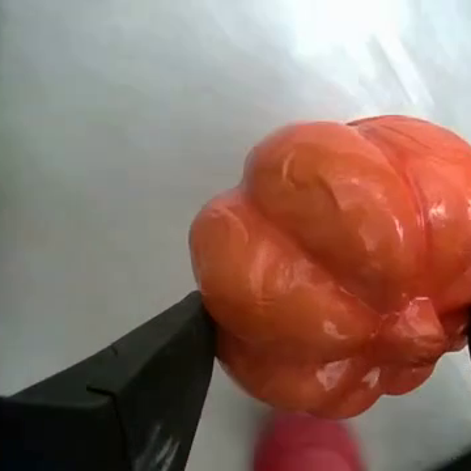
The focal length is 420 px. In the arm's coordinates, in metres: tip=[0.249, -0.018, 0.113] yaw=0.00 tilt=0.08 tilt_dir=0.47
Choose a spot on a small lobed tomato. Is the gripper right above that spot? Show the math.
Small lobed tomato: at (351, 262)
Going straight down, the gripper lands at: (341, 310)
Gap right in the image: about -0.002 m
Gap up in the image: about 0.022 m
Image right, in the arm's axes = (cos(yaw), sin(yaw)) = (cos(0.00), sin(0.00)) = (1.000, 0.000)
Image up, in the arm's axes = (-sin(yaw), cos(yaw)) = (0.000, 1.000)
Move = gap right * image right + gap up * image up = -0.002 * (1.000, 0.000) + 0.022 * (0.000, 1.000) = (-0.002, 0.022) m
Target = tip + move = (0.249, -0.018) + (-0.002, 0.022) = (0.247, 0.004) m
Length of the move = sqrt((-0.002)^2 + 0.022^2) = 0.022 m
Lined up (within 0.02 m)? 0.022 >= 0.02, so no
